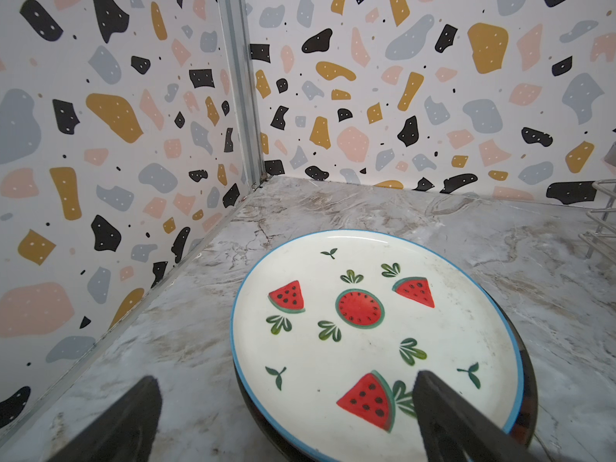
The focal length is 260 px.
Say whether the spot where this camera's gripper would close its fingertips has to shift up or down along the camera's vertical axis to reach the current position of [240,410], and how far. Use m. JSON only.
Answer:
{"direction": "down", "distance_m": 0.071}

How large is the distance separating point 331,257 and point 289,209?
0.17 meters

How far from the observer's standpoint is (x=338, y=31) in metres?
0.41

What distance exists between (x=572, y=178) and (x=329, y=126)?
374 millimetres

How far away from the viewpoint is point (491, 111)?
1.361 feet

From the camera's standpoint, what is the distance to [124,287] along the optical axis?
31.1 centimetres

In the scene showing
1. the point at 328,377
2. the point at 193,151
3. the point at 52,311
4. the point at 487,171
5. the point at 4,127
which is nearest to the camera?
the point at 328,377

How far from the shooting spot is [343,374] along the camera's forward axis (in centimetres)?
17.7

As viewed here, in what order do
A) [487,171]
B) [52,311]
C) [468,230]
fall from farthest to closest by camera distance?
[487,171], [468,230], [52,311]

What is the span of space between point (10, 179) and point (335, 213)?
1.187ft

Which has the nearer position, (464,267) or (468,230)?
(464,267)

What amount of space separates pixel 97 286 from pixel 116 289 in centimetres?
2.5

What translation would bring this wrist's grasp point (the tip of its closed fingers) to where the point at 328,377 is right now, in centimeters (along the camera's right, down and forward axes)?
(2.3, 3.8, 8.4)

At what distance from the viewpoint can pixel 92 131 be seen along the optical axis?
0.26 metres

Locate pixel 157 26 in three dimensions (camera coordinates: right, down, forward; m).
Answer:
(-0.191, -0.240, 0.322)

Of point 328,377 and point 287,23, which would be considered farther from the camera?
point 287,23

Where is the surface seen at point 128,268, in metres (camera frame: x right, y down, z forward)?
(-0.233, 0.045, 0.314)

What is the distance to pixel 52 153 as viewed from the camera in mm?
230

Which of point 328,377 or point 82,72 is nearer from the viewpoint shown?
point 328,377

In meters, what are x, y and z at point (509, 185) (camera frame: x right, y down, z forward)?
(0.324, -0.067, 0.454)

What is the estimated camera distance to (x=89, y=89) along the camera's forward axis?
10.09 inches

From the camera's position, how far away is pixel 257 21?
0.44 m

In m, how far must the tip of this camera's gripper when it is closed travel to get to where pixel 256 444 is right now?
0.12

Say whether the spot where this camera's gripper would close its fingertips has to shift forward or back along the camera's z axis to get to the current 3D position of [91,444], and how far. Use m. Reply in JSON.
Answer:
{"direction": "back", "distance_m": 0.034}

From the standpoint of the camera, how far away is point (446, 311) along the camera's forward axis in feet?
0.73

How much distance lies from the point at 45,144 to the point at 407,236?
40.7 cm

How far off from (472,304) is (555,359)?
77 millimetres
